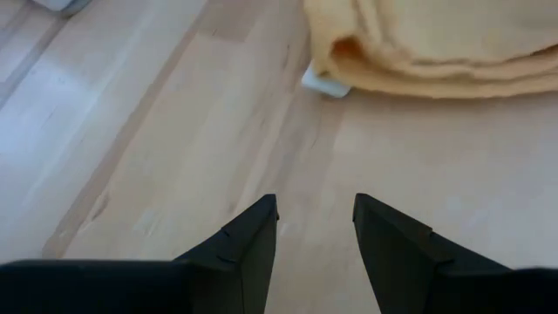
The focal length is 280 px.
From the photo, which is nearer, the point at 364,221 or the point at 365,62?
the point at 364,221

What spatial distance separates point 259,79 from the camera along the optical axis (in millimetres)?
203

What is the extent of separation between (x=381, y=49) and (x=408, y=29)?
0.116ft

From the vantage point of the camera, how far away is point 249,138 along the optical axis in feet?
0.613

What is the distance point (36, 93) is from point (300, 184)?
0.711ft

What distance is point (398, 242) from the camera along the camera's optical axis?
0.228ft

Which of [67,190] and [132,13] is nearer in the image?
[67,190]

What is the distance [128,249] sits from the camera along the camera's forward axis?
16.7cm

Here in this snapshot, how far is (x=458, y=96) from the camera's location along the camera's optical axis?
183 mm

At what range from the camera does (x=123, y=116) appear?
20.2cm

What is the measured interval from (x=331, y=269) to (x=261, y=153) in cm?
8.1

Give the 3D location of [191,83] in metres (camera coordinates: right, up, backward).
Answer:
(-0.066, 0.056, -0.207)

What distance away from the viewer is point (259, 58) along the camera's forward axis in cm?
21.0

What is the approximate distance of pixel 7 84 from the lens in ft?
0.730

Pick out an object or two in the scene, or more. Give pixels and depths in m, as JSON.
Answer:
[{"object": "small white tag", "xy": [324, 85], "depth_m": 0.193}]

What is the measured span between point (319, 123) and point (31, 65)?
23.8 cm

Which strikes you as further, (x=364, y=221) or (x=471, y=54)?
(x=471, y=54)

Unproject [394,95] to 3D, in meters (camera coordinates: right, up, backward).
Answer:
(0.076, 0.043, -0.189)
